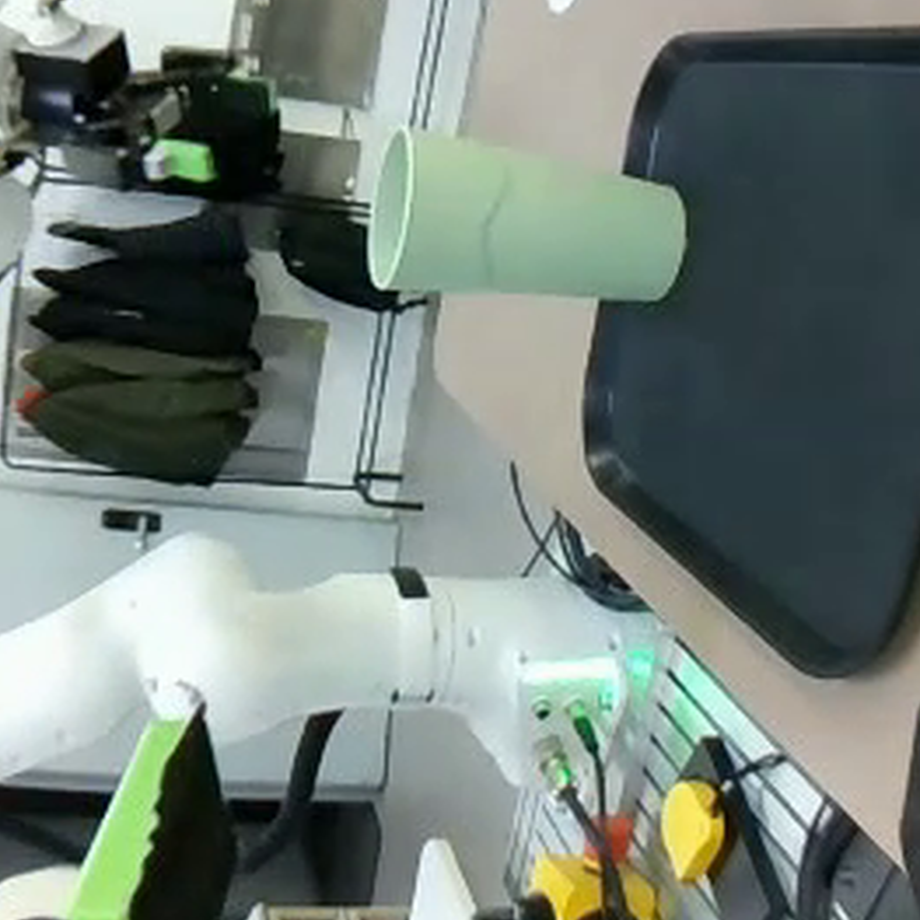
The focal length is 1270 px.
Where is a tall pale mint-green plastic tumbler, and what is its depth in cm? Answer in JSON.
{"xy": [470, 218], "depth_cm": 62.8}
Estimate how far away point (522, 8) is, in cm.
100.7
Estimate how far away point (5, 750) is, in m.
0.89
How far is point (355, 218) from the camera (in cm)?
424.6
